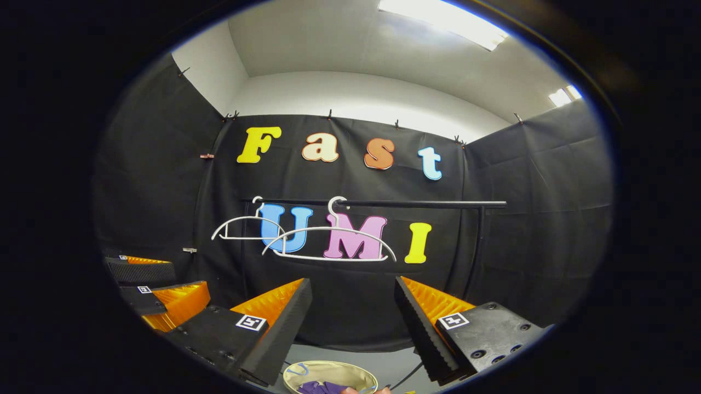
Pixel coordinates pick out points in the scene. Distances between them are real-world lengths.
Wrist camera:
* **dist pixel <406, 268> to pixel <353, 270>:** 13.7 inches
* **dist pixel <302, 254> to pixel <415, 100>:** 81.4 inches
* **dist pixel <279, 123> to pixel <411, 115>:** 51.4 inches
